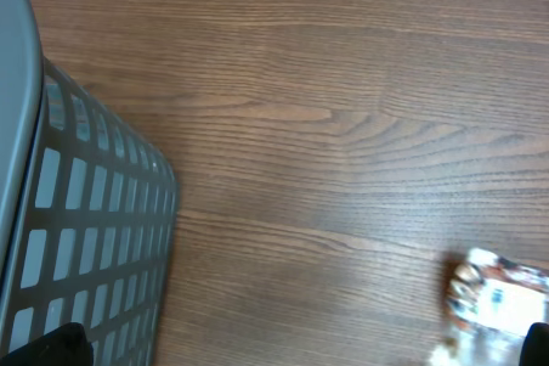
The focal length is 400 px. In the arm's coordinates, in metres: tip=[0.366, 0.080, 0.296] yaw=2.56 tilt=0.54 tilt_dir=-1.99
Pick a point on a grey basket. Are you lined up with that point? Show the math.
Grey basket: pixel (37, 192)
Where the gripper would land: (313, 264)
Error right in the picture: about -0.110 m
Error up in the picture: about 0.044 m
Picture right, in the arm's axes = (cos(yaw), sin(yaw)) = (cos(2.56), sin(2.56)) = (-0.836, 0.549)
Picture up, in the arm's axes = (-sin(yaw), cos(yaw)) = (-0.549, -0.836)
Move = error right * picture right + error up * picture up = -0.110 * (-0.836, 0.549) + 0.044 * (-0.549, -0.836) = (0.068, -0.097) m
New position = tip + move = (0.366, 0.080) + (0.068, -0.097) = (0.434, -0.017) m
Length of the move = sqrt(0.068^2 + (-0.097)^2) = 0.118 m
Lined up (within 0.02 m)? 0.118 >= 0.02, so no
